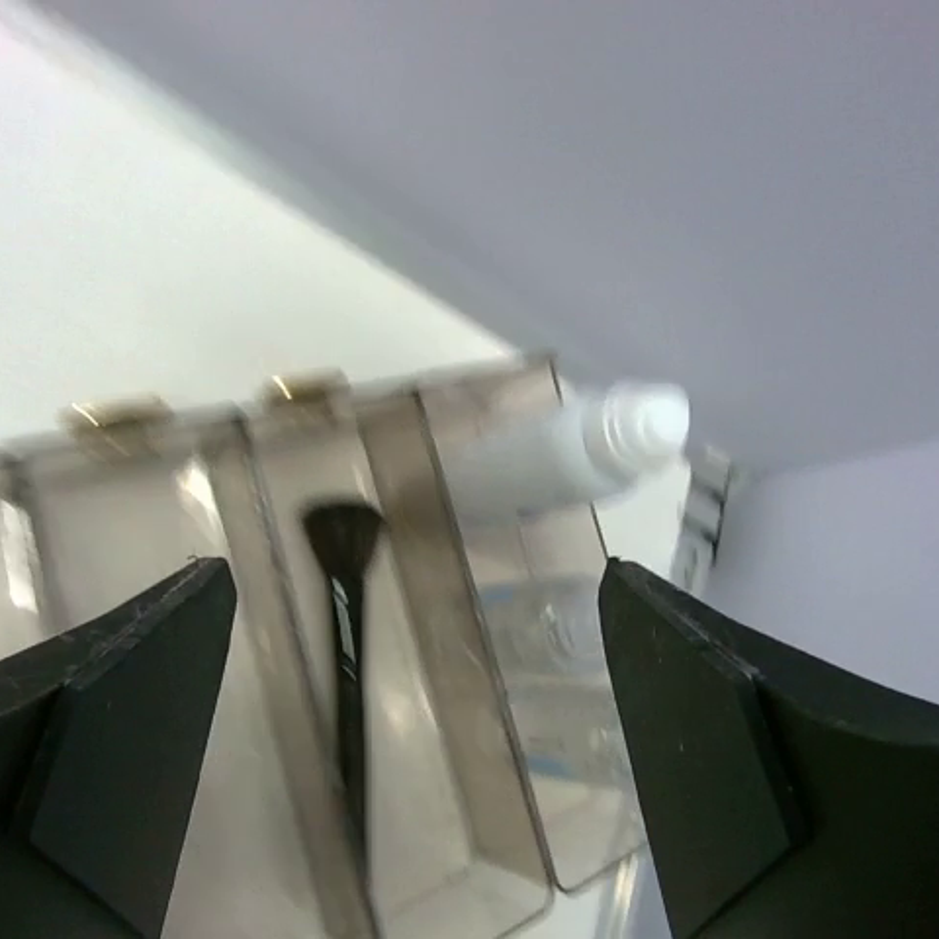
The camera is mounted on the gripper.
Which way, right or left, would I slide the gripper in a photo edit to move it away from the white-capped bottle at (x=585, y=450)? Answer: left
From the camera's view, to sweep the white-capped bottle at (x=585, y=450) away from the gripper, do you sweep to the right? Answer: yes
